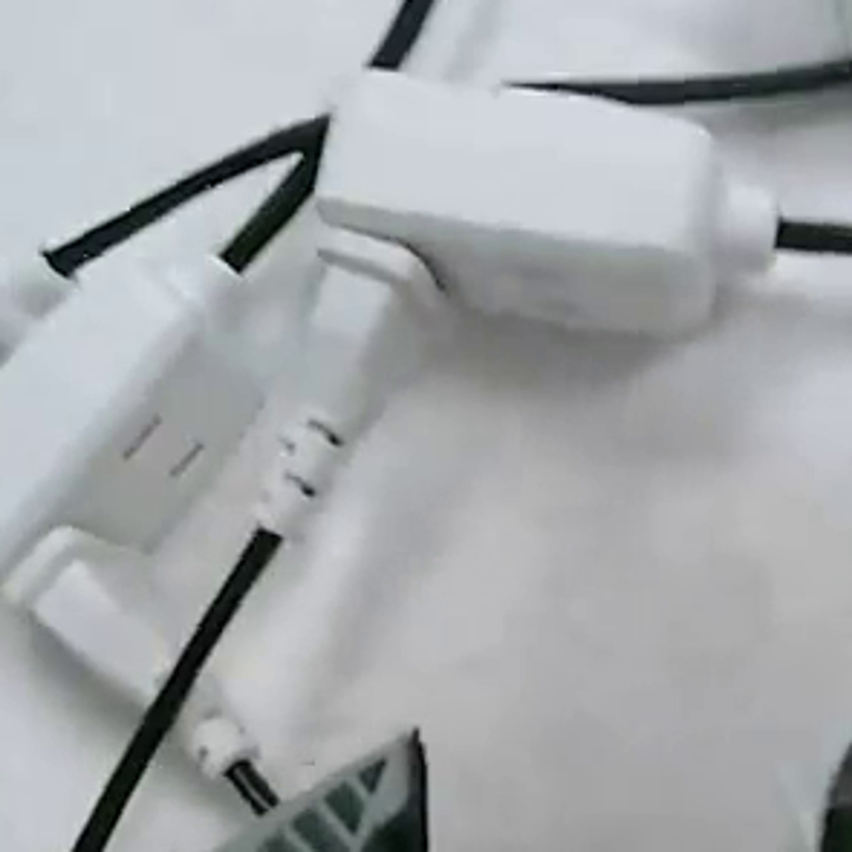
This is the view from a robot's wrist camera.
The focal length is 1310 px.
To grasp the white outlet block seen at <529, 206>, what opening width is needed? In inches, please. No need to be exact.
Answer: 1 inch
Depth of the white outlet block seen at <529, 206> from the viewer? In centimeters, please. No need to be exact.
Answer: 14 centimeters
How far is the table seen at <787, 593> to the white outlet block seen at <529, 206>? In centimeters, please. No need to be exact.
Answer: 5 centimeters
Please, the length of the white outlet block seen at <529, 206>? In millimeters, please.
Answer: 51 millimeters
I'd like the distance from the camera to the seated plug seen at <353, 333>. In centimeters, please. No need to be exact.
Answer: 15 centimeters
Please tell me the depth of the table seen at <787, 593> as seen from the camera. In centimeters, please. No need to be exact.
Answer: 15 centimeters
